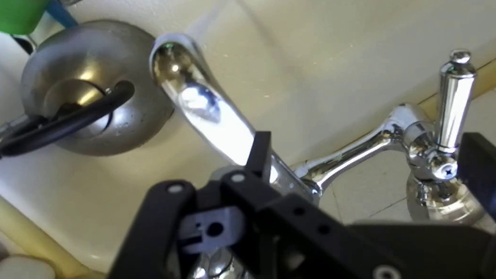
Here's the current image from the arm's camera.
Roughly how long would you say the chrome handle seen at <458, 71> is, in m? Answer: 0.063
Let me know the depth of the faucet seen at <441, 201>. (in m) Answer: 0.294
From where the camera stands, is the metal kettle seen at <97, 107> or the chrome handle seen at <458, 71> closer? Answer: chrome handle
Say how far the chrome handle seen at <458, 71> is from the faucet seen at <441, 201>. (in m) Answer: 0.143
